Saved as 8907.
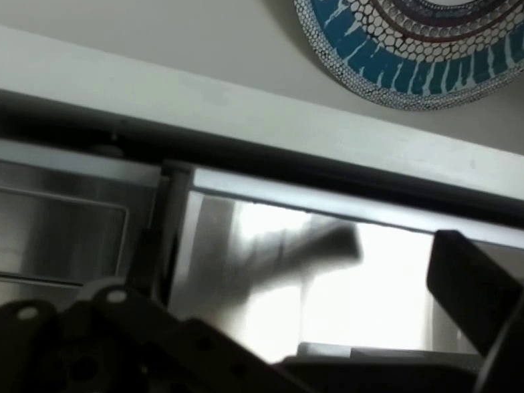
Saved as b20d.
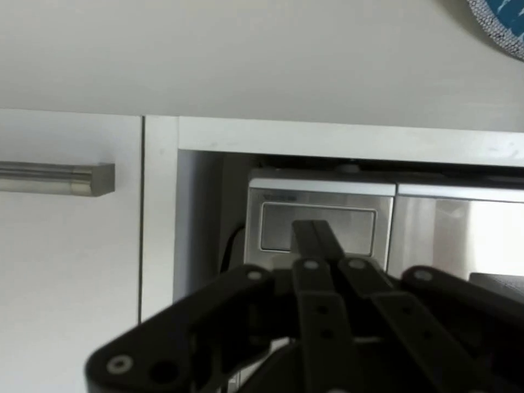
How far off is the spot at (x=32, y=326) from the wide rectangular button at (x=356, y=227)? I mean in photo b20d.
Approximately 0.20 metres
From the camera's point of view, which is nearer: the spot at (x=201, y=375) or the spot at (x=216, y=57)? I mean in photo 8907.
The spot at (x=201, y=375)
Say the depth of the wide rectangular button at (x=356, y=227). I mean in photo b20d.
Approximately 0.24 metres
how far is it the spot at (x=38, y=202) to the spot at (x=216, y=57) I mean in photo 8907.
Approximately 0.42 metres
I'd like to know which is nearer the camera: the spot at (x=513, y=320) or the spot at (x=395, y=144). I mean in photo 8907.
The spot at (x=513, y=320)
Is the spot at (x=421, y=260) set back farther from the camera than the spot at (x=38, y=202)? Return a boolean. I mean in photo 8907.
True
